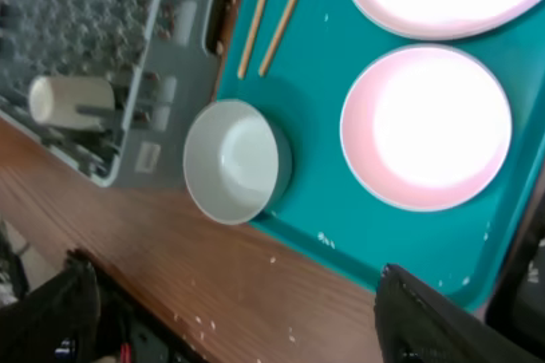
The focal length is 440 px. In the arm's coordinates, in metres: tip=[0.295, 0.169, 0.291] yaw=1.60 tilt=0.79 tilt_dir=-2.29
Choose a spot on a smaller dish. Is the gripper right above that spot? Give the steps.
Smaller dish: at (236, 146)
Going straight down, the gripper lands at: (454, 201)
Offset right in the picture ~ -0.224 m
Offset up in the picture ~ 0.043 m
Picture right, in the arm's axes = (cos(yaw), sin(yaw)) = (cos(1.60), sin(1.60)) = (-0.029, 1.000)
Picture up, in the arm's axes = (-sin(yaw), cos(yaw)) = (-1.000, -0.029)
Move = offset right * picture right + offset up * picture up = -0.224 * (-0.029, 1.000) + 0.043 * (-1.000, -0.029) = (-0.037, -0.225) m
Goal = tip + move = (0.295, 0.169) + (-0.037, -0.225) = (0.258, -0.056) m
Distance to move = sqrt((-0.037)**2 + (-0.225)**2) = 0.228 m
Lined up (within 0.02 m)? 0.228 >= 0.02, so no
